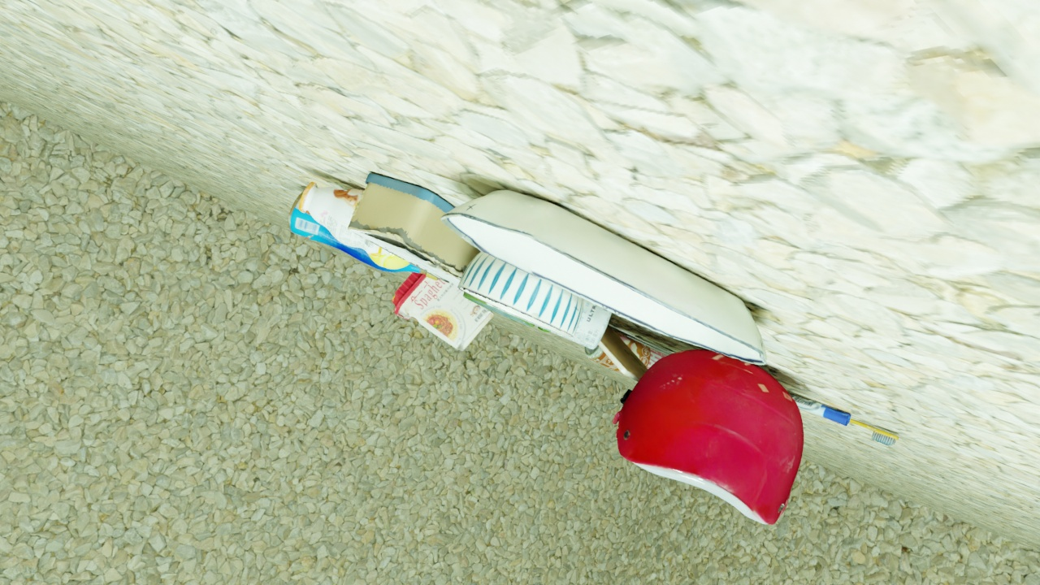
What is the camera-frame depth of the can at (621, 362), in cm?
113.4
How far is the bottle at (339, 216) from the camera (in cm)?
81.0
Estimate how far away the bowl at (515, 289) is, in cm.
68.3
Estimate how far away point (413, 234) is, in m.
0.69
